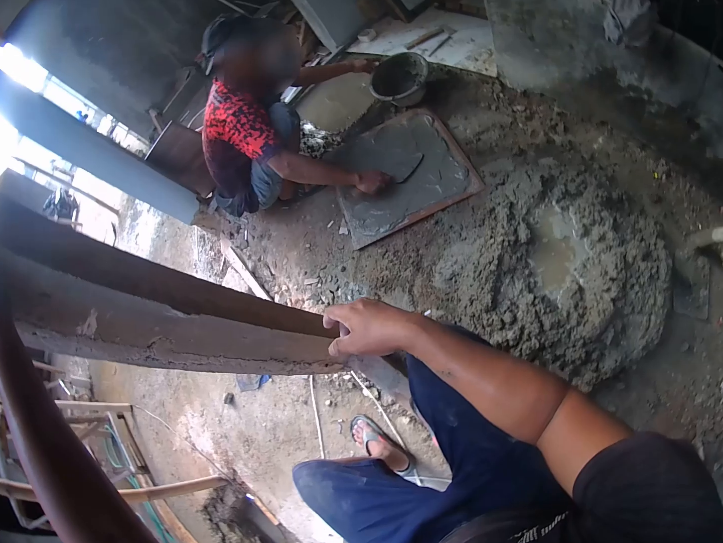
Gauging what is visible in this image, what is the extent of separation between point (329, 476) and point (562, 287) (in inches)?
29.03

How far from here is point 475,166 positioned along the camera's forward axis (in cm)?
99.5

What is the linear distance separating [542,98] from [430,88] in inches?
19.85

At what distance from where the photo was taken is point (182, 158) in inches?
50.77

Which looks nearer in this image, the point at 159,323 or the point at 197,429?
the point at 159,323

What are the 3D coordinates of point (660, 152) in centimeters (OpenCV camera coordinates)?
(108.2, -44.1, 65.5)

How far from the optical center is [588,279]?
2.133 ft

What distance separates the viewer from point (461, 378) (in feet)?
1.10

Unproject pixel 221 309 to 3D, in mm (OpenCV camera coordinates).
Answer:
(-242, 64, 490)

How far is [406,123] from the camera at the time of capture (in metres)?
1.16

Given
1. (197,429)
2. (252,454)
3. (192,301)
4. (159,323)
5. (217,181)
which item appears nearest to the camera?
(159,323)

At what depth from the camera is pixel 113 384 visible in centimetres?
186.2

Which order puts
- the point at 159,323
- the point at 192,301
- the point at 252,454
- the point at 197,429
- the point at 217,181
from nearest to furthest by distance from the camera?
1. the point at 159,323
2. the point at 192,301
3. the point at 217,181
4. the point at 252,454
5. the point at 197,429

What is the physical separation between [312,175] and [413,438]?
3.077 ft

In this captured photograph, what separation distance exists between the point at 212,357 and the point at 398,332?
334 mm

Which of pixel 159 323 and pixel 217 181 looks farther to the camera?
pixel 217 181

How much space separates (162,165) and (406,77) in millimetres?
1277

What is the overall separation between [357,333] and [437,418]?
17.4 centimetres

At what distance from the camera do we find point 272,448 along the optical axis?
116.2 cm

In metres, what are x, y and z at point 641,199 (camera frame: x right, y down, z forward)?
(0.935, -0.244, 0.695)

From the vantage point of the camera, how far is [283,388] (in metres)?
1.22

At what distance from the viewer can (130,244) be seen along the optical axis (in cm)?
243.2
